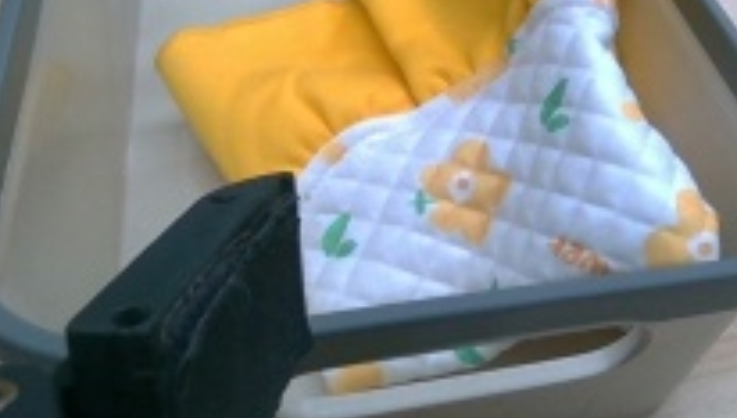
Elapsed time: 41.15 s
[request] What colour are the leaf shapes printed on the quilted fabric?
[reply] Green
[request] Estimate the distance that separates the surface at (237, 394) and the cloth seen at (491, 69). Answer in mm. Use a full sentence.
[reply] The vector from the surface at (237, 394) to the cloth seen at (491, 69) has a length of 175 mm.
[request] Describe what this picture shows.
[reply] A quilted floral fabric item with plain yellow fabric lies in an open bin, with a black gripper part at the lower left.
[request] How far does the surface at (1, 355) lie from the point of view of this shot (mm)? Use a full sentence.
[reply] From the viewpoint of this photo, the surface at (1, 355) is 153 mm away.
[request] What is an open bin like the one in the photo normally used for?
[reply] It is normally used for storing and carrying things.
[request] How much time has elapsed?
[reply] 41.15 s
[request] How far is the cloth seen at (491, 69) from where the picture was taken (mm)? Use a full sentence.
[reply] From where the picture was taken, the cloth seen at (491, 69) is about 237 mm away.
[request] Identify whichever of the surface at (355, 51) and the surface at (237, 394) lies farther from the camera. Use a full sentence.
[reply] Between the surface at (355, 51) and the surface at (237, 394), the greater distance from the camera belongs to the surface at (355, 51).
